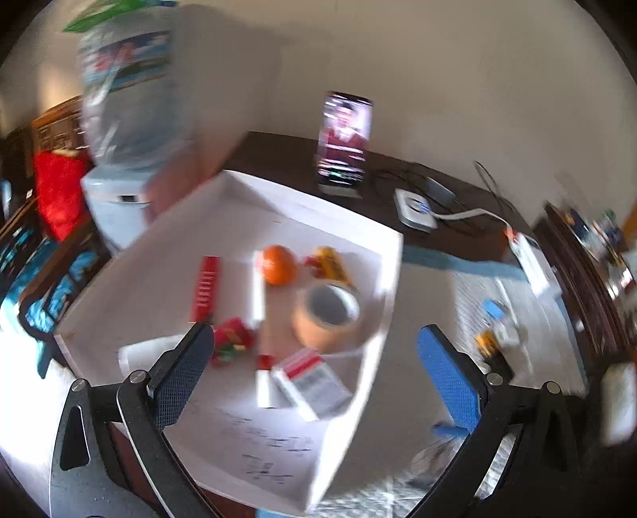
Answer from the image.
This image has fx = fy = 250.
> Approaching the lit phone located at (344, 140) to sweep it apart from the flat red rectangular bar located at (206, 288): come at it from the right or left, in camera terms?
left
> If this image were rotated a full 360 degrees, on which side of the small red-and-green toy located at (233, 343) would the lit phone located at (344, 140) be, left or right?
right
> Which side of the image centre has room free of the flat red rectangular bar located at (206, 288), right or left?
right
